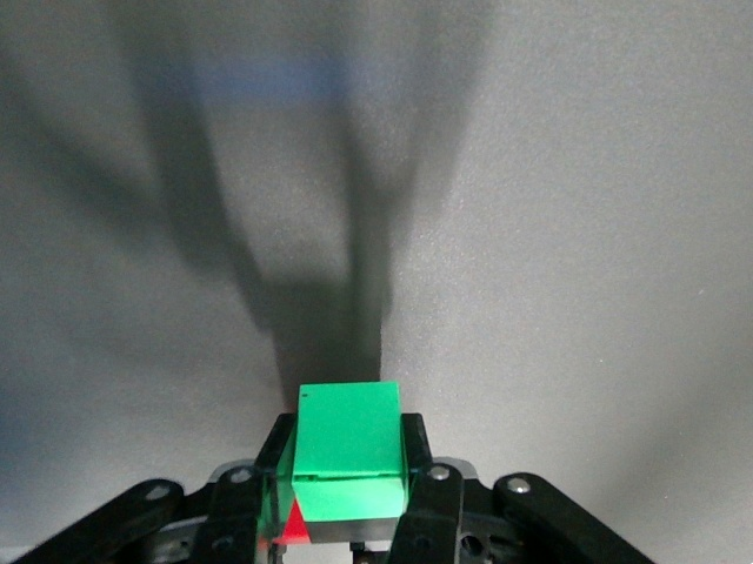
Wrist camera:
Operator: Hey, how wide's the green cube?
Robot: 1.3 inches
